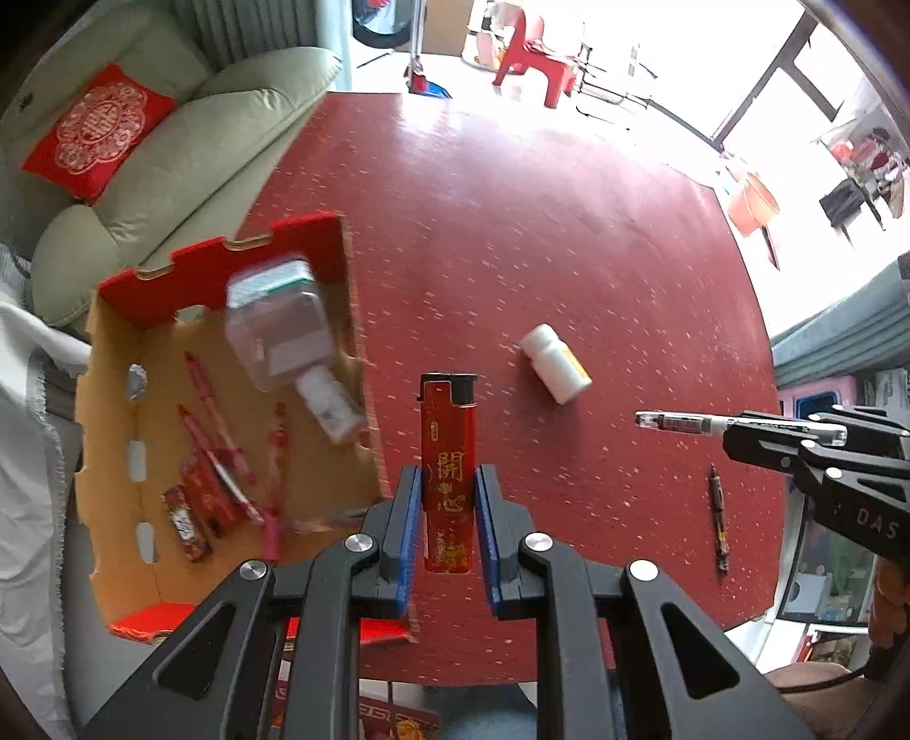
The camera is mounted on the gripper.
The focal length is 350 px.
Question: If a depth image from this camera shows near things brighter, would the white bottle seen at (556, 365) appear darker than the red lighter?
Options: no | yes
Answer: yes

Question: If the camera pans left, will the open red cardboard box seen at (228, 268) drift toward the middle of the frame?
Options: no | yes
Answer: yes

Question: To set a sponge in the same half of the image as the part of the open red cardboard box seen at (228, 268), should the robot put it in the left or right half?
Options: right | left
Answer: left

